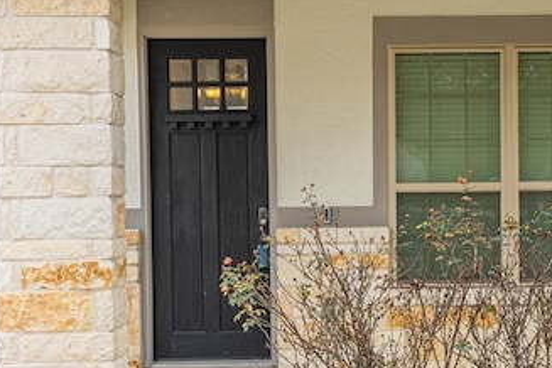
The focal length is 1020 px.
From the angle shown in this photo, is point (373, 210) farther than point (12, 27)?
Yes

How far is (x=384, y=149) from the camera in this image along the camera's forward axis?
7883 mm

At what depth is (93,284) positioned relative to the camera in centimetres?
588

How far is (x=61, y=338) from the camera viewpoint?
5.90 meters

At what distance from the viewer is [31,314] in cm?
590

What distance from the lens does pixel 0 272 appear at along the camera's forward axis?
594 centimetres

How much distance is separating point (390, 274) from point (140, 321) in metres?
3.06

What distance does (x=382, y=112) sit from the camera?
7878mm

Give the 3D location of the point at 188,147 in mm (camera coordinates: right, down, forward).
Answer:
(-694, -288, 8237)

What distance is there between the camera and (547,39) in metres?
7.81

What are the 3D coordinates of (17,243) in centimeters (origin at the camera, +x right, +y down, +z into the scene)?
(-145, 34, 592)

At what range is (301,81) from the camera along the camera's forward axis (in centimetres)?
791

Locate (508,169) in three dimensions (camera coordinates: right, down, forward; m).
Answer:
(1.81, -0.11, 7.82)

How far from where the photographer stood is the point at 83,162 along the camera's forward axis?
5907mm

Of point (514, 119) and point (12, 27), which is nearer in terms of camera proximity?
point (12, 27)

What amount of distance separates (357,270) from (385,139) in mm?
2559

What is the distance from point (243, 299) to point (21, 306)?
4.43ft

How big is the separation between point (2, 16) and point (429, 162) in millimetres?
3479

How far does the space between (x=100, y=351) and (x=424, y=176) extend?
124 inches

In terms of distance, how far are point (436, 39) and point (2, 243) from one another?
3.69 meters
